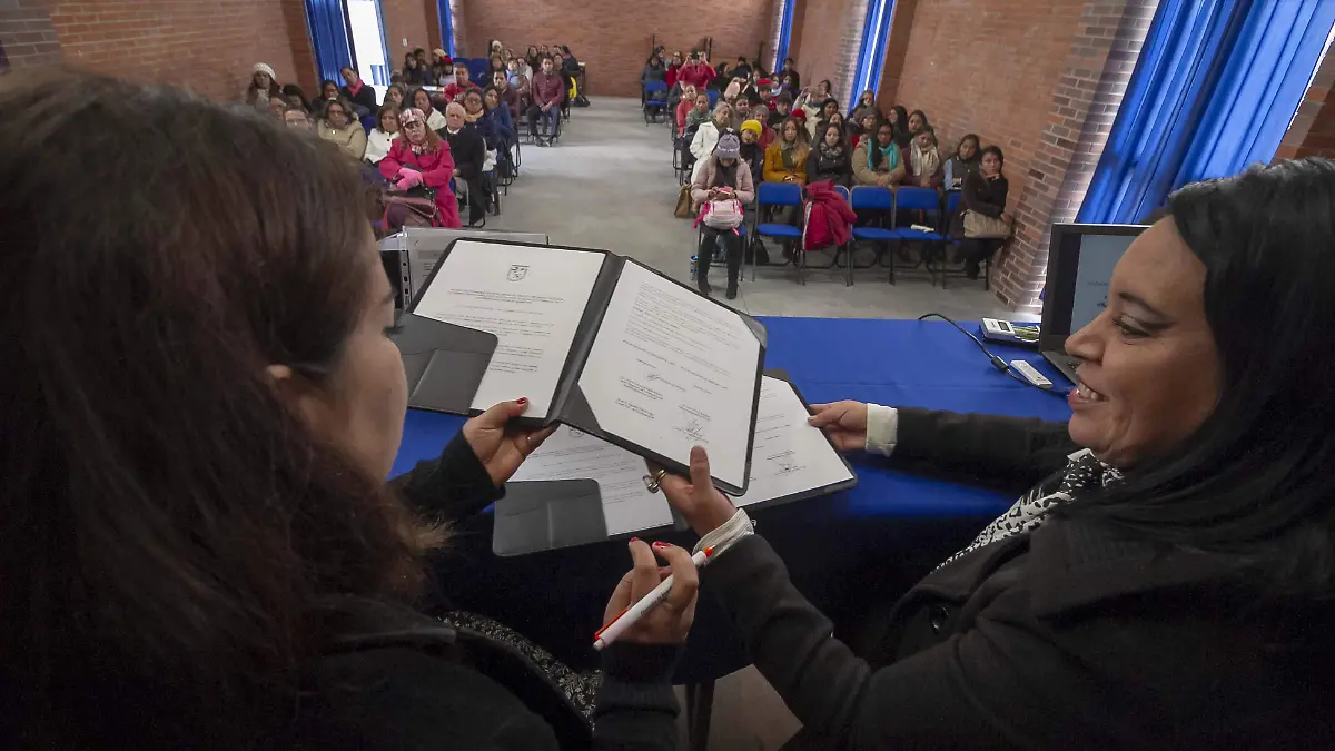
The vector from the black cable seen at (999, 359) to the black folder seen at (575, 359) has a length of 94.9 cm.
The vector from the printed document seen at (673, 373) to the pen with white cap seen at (641, 606) has a length of 26.6 cm.
The vector from the open document folder seen at (606, 349) to point (27, 444) has a length of 52.6 cm.
The vector from point (156, 401) to point (757, 618) has a length of 61.6 cm.
